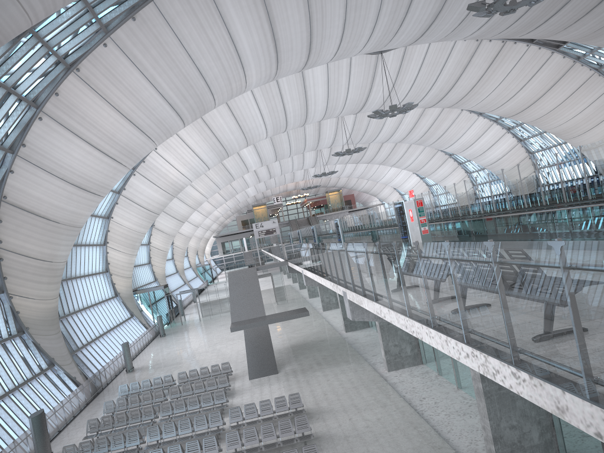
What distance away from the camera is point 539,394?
13.3 feet

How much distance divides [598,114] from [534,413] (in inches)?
1739

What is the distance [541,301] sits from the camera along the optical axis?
12.2ft

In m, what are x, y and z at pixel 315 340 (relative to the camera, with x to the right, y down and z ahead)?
(0.80, 6.81, 31.35)

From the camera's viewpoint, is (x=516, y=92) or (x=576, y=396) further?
(x=516, y=92)

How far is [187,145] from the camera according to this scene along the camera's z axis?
4250cm

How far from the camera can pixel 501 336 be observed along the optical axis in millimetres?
4474

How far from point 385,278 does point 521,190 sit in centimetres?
927

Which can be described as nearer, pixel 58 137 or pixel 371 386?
pixel 371 386

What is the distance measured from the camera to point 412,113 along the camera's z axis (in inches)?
2457

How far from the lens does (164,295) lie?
50.2 m

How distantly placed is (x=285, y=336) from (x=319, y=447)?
18.7 meters

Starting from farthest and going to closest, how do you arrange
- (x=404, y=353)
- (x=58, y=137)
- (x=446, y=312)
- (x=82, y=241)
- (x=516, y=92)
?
(x=516, y=92) > (x=82, y=241) > (x=58, y=137) > (x=404, y=353) > (x=446, y=312)

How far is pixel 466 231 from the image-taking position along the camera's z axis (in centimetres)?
1627

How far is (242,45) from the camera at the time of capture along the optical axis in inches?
1025

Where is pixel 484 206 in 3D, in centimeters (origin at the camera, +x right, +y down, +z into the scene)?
(632, -68, 1812)

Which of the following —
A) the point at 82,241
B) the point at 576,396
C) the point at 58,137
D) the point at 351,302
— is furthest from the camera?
the point at 82,241

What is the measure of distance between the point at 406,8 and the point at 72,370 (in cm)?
2659

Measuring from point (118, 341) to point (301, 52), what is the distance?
2458 cm

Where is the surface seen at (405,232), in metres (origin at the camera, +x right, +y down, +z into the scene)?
(3.66, 0.22, 18.50)

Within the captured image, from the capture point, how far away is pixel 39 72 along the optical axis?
68.0ft

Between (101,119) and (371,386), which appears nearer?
(371,386)

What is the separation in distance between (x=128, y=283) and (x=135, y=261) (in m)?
9.23
